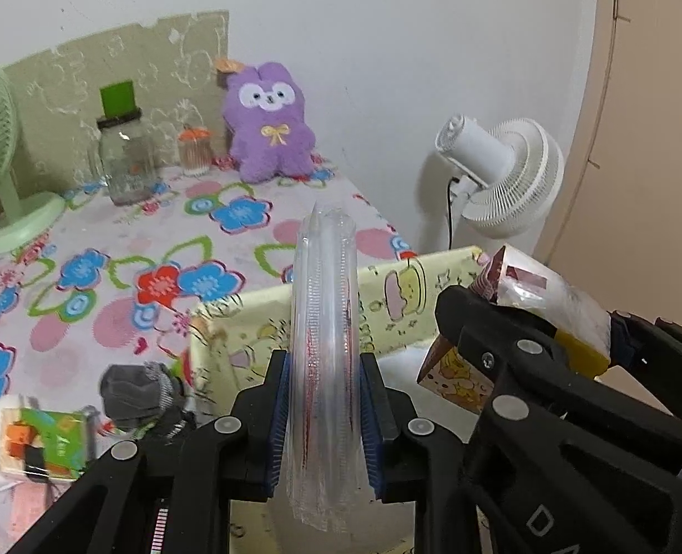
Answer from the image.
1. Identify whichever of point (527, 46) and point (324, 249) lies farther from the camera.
point (527, 46)
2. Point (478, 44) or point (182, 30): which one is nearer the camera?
point (182, 30)
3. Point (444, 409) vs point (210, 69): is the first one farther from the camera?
nope
